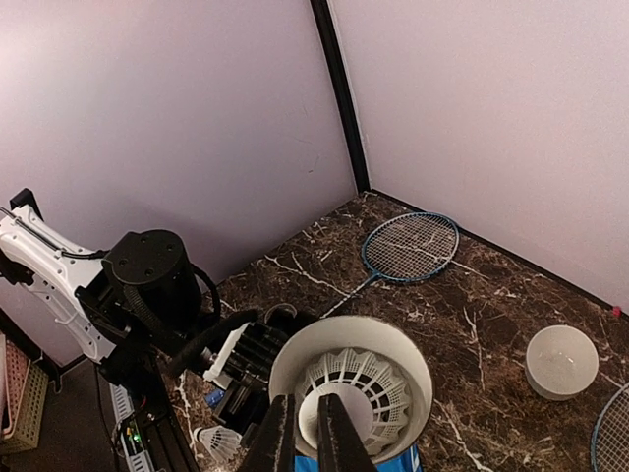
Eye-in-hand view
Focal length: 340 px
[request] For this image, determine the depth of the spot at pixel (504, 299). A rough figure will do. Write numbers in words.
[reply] five hundred forty-two millimetres
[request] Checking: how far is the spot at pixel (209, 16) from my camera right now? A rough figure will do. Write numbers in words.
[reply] five hundred eighty-eight millimetres
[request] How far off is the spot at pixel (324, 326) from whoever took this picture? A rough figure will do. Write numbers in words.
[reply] one hundred thirty-two millimetres
